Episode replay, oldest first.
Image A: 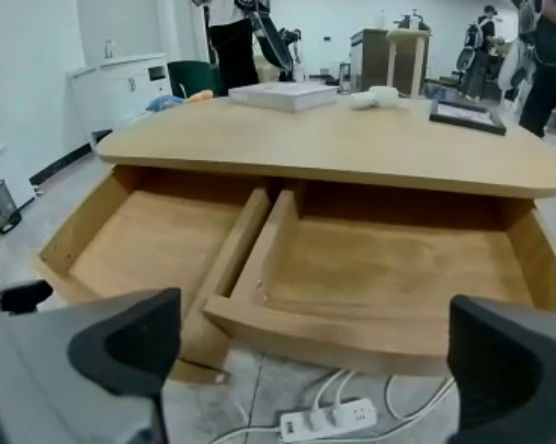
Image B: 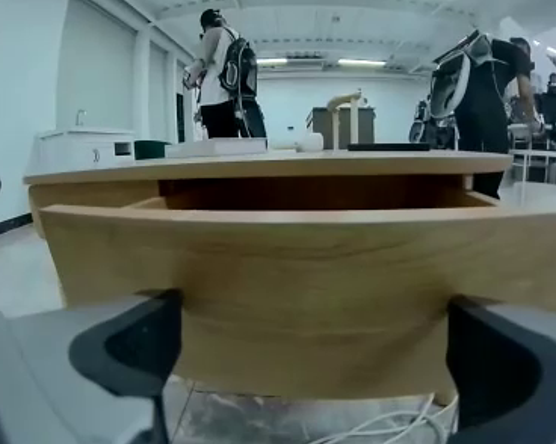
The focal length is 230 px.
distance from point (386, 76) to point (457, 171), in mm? 6632 mm.
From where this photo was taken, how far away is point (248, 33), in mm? 3769 mm.
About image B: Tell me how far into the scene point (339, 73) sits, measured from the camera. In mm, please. 4998 mm.
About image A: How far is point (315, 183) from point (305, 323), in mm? 277 mm.
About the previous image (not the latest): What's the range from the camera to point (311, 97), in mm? 458 mm.
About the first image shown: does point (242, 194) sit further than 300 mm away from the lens Yes.
